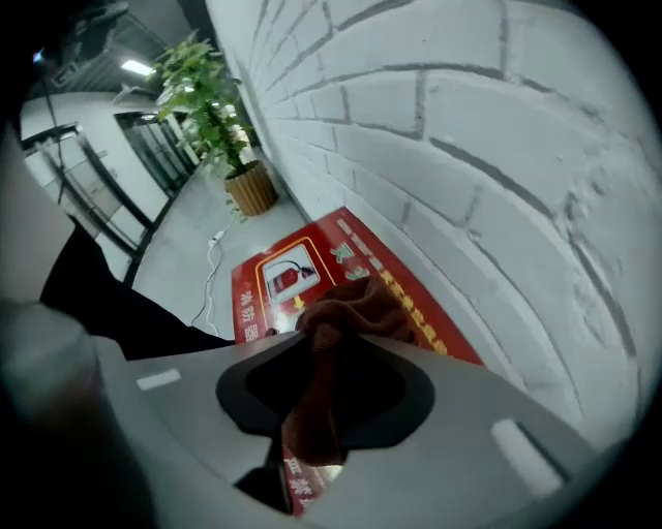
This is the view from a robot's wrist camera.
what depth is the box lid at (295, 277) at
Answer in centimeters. About 15.9 cm from the camera.
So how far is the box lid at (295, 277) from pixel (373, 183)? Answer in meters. 0.167 m
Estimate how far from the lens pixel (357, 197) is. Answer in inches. Roughly 10.7 in from the viewpoint.
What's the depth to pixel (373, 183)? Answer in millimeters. 204 mm.
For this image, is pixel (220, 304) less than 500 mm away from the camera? No
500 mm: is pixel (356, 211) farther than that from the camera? No
